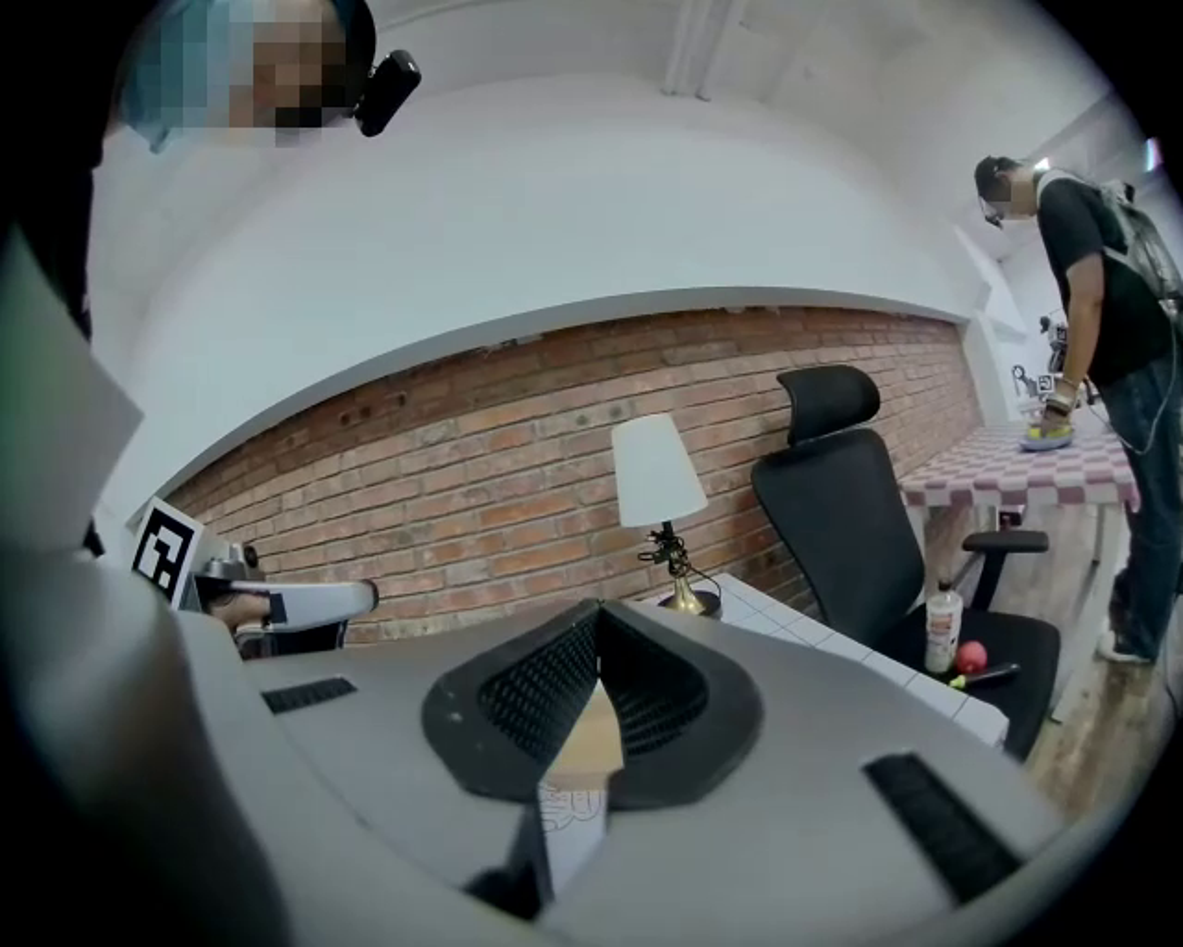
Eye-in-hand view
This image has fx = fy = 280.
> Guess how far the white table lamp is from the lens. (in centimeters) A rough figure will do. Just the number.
44
